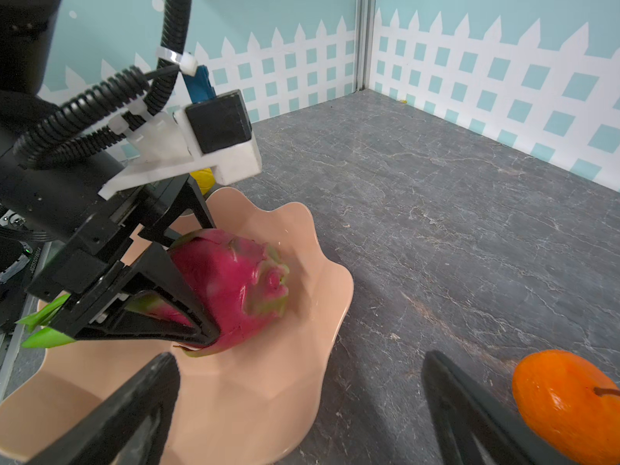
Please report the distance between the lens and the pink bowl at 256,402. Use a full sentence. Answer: The camera sees the pink bowl at 256,402 at a depth of 0.193 m.
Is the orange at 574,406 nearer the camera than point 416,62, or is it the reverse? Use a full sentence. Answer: Measured from the camera, the closer of the orange at 574,406 and point 416,62 is the orange at 574,406.
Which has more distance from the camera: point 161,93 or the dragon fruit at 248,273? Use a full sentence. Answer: Measured from the camera, the farther of the dragon fruit at 248,273 and point 161,93 is the dragon fruit at 248,273.
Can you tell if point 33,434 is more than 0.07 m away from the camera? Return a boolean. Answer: true
